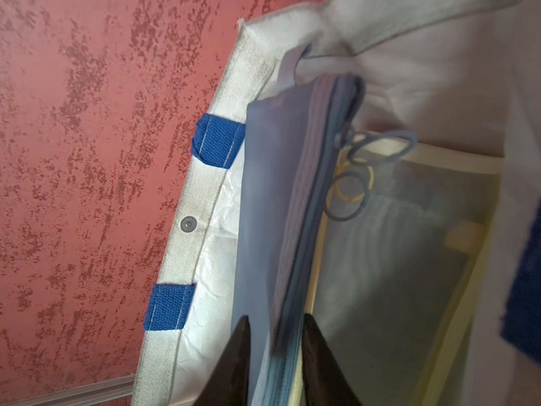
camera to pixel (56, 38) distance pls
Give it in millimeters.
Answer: Approximately 161mm.
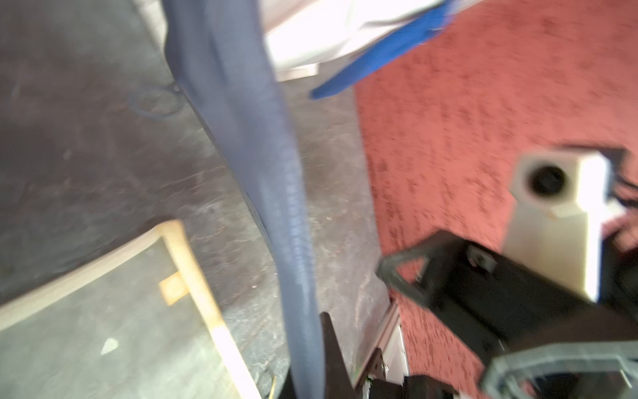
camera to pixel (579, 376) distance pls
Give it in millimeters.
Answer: Approximately 107mm.
